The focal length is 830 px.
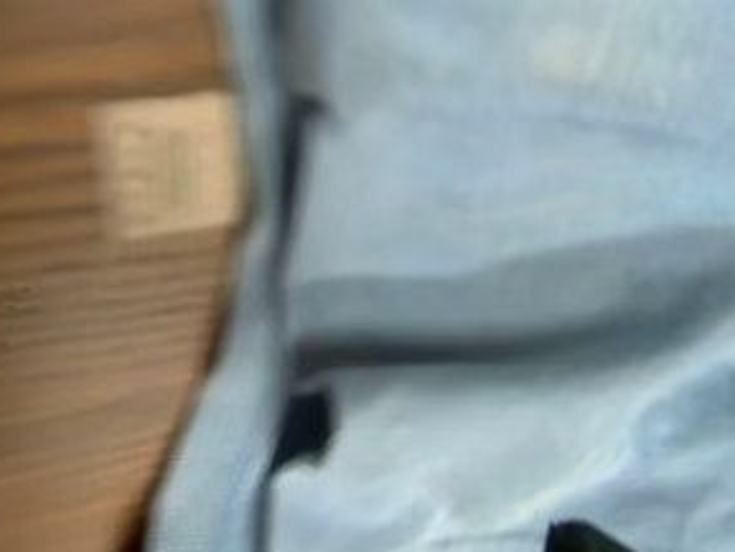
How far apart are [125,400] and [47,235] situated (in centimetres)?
4.2

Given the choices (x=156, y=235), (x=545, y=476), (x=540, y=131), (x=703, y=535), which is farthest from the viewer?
(x=703, y=535)

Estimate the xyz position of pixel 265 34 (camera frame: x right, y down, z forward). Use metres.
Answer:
(-0.018, -0.042, 0.143)

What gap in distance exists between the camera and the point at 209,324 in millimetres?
168

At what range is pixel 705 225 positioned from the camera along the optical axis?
8.33 inches

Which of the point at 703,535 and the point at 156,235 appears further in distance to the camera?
the point at 703,535

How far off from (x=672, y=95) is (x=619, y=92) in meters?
0.01

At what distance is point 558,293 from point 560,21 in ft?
0.21

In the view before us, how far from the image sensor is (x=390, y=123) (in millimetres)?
162

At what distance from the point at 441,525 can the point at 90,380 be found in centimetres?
10.4

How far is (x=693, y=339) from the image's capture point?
0.742ft

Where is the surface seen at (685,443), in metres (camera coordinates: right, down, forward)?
(0.088, 0.047, 0.246)

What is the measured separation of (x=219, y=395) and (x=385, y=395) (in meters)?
0.04

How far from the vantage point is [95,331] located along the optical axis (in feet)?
0.52

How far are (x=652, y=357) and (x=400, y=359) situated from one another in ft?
0.23

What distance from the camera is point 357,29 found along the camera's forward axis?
15.0 centimetres

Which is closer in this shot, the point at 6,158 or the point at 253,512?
the point at 6,158

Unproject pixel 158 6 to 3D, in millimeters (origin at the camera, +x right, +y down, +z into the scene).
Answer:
(-35, -45, 134)

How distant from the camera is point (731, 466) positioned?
259 mm

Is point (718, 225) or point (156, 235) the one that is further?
point (718, 225)

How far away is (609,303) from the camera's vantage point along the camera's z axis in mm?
212

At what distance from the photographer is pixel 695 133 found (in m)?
0.20

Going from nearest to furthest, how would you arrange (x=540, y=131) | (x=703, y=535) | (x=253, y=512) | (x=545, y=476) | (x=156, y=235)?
(x=156, y=235) → (x=540, y=131) → (x=253, y=512) → (x=545, y=476) → (x=703, y=535)
